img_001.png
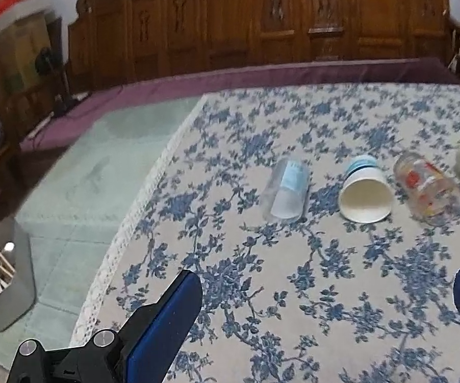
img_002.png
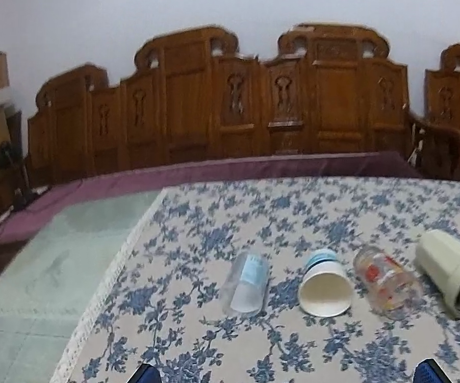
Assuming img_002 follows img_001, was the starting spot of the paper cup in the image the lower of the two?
No
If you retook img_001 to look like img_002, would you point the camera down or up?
Up
